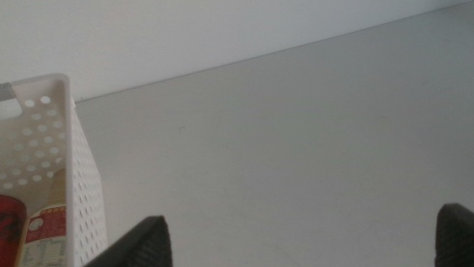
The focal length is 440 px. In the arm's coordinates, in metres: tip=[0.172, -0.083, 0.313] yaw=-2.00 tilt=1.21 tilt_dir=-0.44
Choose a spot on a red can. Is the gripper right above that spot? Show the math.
Red can: at (3, 236)
Where the gripper would land: below the picture
Offset right in the picture ~ -0.265 m
Offset up in the picture ~ 0.167 m
Picture right, in the arm's axes = (cos(yaw), sin(yaw)) = (cos(-2.00), sin(-2.00)) = (-0.416, -0.909)
Picture up, in the arm's axes = (-sin(yaw), cos(yaw)) = (0.909, -0.416)
Move = offset right * picture right + offset up * picture up = -0.265 * (-0.416, -0.909) + 0.167 * (0.909, -0.416) = (0.262, 0.171) m
Goal = tip + move = (0.172, -0.083) + (0.262, 0.171) = (0.434, 0.088) m
Length of the move = sqrt(0.262**2 + 0.171**2) = 0.313 m
Lined up (within 0.02 m)? 0.313 >= 0.02, so no
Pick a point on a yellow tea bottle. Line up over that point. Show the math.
Yellow tea bottle: at (46, 246)
Where the gripper would land: below the picture
Offset right in the picture ~ -0.204 m
Offset up in the picture ~ 0.138 m
Picture right, in the arm's axes = (cos(yaw), sin(yaw)) = (cos(-2.00), sin(-2.00)) = (-0.416, -0.909)
Picture up, in the arm's axes = (-sin(yaw), cos(yaw)) = (0.909, -0.416)
Move = offset right * picture right + offset up * picture up = -0.204 * (-0.416, -0.909) + 0.138 * (0.909, -0.416) = (0.210, 0.128) m
Goal = tip + move = (0.172, -0.083) + (0.210, 0.128) = (0.382, 0.045) m
Length of the move = sqrt(0.210**2 + 0.128**2) = 0.246 m
Already lined up (within 0.02 m)? 0.246 >= 0.02, so no
